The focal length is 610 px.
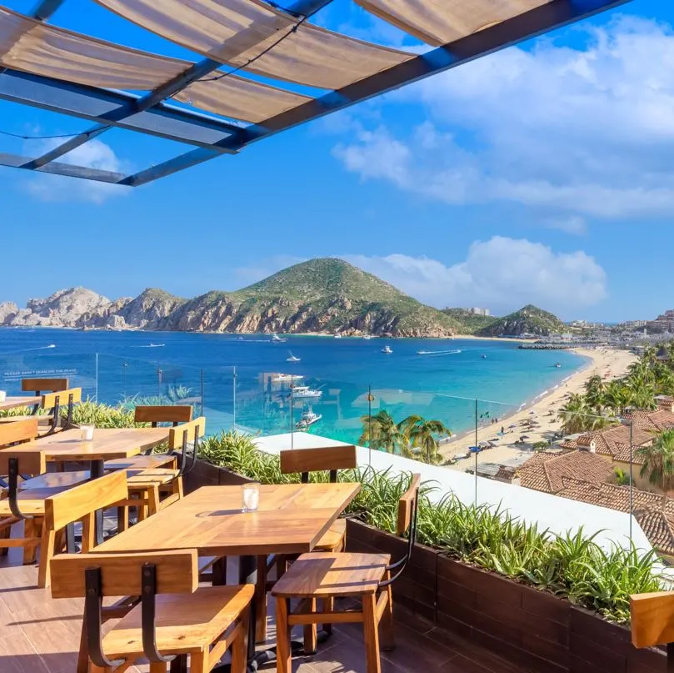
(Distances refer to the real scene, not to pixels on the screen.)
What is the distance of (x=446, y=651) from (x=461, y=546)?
498 millimetres

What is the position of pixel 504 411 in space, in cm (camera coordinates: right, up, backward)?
(113, -51, -409)

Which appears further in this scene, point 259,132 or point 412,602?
point 259,132

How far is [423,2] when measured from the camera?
2465 mm

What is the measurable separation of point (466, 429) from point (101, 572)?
9.62 ft

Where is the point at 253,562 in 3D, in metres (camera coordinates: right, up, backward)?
(-0.36, -0.97, -2.59)

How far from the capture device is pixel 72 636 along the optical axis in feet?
9.92

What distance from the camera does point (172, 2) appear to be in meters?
2.62

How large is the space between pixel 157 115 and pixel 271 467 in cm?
273

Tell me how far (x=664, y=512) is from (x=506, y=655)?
107 centimetres

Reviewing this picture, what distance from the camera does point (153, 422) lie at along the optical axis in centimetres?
532

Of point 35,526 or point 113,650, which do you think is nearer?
point 113,650

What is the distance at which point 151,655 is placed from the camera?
1.87 metres

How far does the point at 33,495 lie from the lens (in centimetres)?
379

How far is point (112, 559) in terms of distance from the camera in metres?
1.77

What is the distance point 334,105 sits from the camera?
3.47 m

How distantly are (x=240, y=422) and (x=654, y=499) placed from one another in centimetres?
472

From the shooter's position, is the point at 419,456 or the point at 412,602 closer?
the point at 412,602

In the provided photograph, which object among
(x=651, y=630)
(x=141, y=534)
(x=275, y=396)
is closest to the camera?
(x=651, y=630)

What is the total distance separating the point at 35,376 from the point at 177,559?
8887 mm

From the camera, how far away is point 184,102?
143 inches

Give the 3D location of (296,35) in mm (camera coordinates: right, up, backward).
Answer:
(-188, 1383, -2787)

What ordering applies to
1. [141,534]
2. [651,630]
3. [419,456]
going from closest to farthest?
[651,630]
[141,534]
[419,456]
